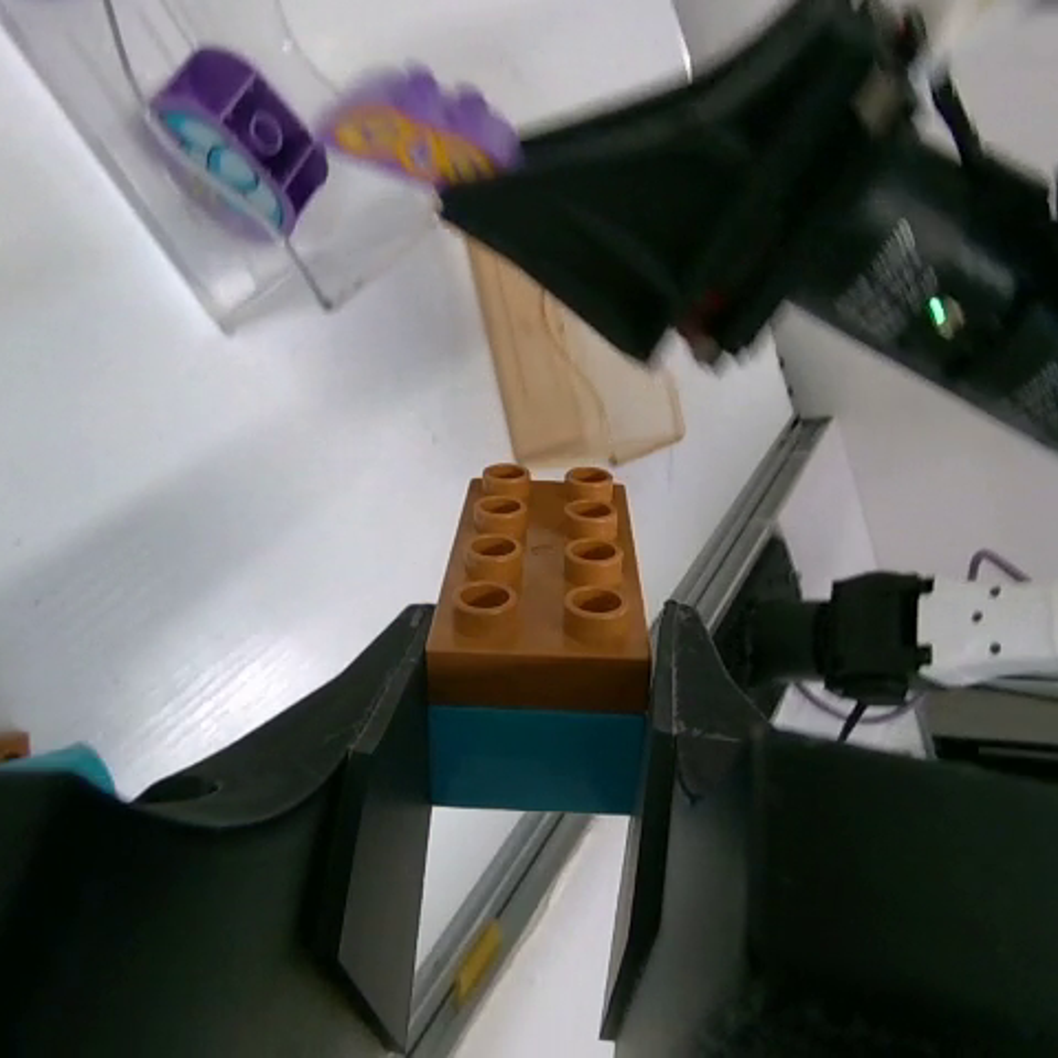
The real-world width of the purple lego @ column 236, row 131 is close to 1.5 inches.
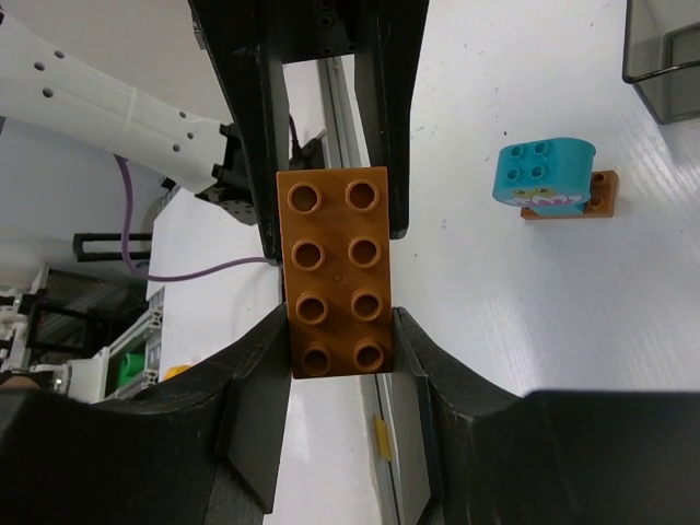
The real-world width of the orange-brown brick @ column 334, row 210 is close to 1.2 inches.
